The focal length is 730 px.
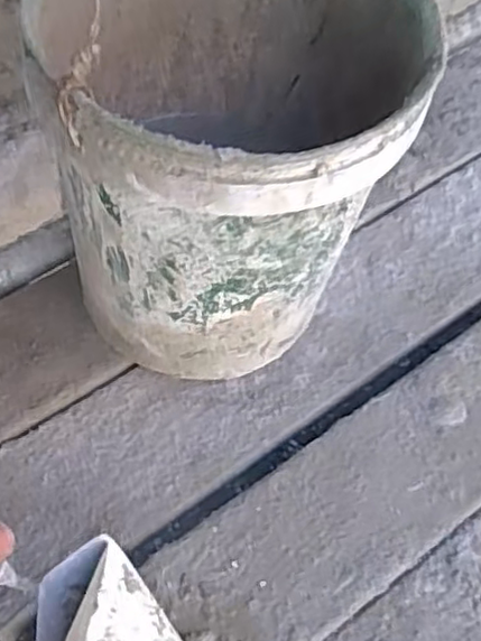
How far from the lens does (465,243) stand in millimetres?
912

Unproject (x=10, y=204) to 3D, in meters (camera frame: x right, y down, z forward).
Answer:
(-0.348, -0.174, 1.107)

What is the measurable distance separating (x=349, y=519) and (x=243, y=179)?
0.347 meters

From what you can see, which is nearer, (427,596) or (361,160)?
(361,160)

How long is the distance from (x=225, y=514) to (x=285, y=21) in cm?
45.7

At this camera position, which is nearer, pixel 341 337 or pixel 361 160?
pixel 361 160

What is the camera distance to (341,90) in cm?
69.4

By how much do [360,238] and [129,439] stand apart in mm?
366

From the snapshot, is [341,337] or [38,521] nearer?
[38,521]

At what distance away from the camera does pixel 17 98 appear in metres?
0.969

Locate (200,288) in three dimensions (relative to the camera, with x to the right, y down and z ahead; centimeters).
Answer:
(-3.4, -2.5, 60.8)

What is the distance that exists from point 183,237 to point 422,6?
0.830 ft

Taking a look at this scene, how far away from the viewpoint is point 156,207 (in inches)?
21.14

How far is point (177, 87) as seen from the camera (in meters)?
0.755

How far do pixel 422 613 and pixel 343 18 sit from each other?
523mm

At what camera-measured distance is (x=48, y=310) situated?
2.501 feet

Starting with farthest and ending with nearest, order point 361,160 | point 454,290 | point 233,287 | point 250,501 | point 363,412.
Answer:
point 454,290 > point 363,412 > point 250,501 > point 233,287 > point 361,160

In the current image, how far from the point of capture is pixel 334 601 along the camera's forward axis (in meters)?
0.631

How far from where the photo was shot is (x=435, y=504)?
702 mm

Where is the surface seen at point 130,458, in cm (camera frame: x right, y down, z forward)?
(-10.6, 13.4, 69.3)

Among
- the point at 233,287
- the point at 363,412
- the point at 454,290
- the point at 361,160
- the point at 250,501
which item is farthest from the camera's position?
the point at 454,290

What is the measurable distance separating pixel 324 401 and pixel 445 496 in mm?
149

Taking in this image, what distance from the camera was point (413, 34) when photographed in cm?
60.5
